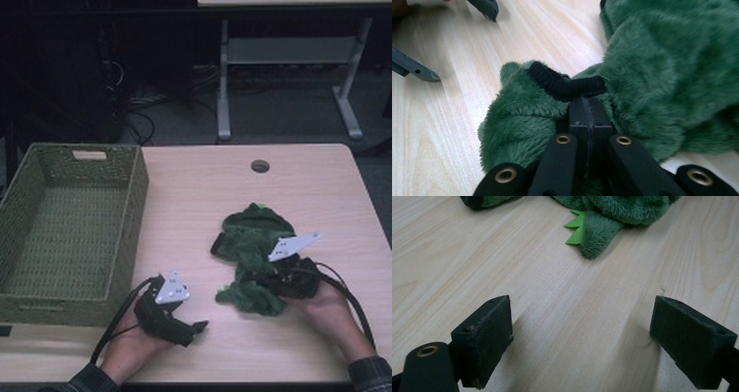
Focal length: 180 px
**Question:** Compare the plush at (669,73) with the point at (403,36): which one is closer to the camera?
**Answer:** plush at (669,73)

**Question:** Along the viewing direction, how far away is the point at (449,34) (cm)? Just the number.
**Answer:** 18.5

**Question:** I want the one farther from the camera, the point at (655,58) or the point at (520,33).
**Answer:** point at (520,33)

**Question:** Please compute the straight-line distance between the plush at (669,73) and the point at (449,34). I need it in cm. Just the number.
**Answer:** 20.6

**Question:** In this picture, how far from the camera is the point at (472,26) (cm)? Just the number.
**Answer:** 18.7

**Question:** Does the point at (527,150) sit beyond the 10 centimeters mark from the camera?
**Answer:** no

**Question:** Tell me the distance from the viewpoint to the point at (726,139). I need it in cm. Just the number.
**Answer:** 9.6

